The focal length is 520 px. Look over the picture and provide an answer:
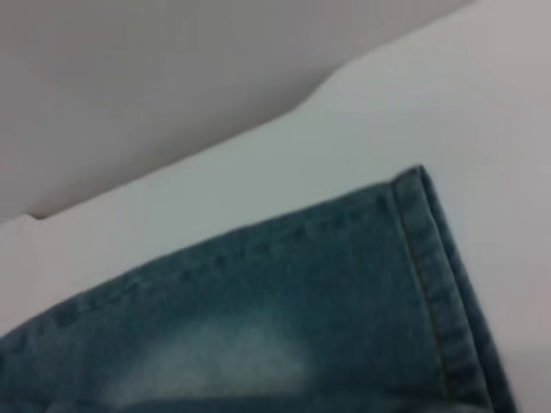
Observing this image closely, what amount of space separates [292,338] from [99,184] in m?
0.321

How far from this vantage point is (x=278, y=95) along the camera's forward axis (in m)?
0.421

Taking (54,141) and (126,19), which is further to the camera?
(54,141)

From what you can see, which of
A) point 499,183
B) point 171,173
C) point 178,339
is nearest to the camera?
point 499,183

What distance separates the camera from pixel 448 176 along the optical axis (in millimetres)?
284

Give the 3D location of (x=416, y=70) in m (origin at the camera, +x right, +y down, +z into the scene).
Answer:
(0.086, -0.087, 0.334)

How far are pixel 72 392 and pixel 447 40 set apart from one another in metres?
0.348

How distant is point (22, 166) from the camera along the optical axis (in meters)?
0.510

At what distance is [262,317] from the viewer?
0.310 meters

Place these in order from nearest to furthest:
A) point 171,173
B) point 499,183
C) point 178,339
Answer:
point 499,183 → point 178,339 → point 171,173

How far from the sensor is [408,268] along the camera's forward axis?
273 millimetres

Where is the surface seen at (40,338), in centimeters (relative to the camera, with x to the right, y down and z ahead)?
(-19.3, 10.5, 42.1)

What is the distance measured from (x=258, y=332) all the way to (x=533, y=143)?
181 mm

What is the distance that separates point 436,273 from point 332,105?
153 millimetres

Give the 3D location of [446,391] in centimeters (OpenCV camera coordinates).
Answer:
(7.3, 8.2, 23.3)

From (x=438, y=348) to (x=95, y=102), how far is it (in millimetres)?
333

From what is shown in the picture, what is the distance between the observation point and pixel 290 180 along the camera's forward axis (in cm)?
35.3

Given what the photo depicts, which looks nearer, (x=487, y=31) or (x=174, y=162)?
(x=487, y=31)

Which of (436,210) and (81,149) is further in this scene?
(81,149)

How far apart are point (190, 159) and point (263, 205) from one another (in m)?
0.108

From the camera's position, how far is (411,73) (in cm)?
33.5

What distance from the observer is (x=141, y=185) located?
0.455 metres

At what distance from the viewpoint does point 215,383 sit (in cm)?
30.7
